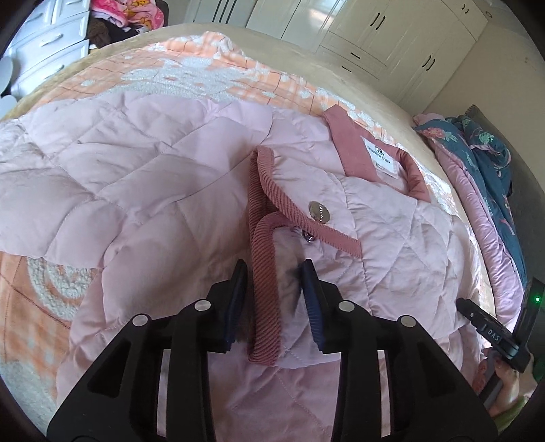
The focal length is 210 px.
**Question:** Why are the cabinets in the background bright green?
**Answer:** They aren't green; the cabinets are white or cream with dark handles.

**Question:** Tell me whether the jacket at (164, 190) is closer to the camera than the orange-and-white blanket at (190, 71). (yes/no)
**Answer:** Yes.

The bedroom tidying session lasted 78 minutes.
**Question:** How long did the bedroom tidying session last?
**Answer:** It lasted 78 minutes.

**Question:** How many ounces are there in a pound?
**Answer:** There are 16 ounces in a pound.

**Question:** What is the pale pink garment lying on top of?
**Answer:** A bed with a patterned cover

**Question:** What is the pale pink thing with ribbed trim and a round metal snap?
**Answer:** A jacket

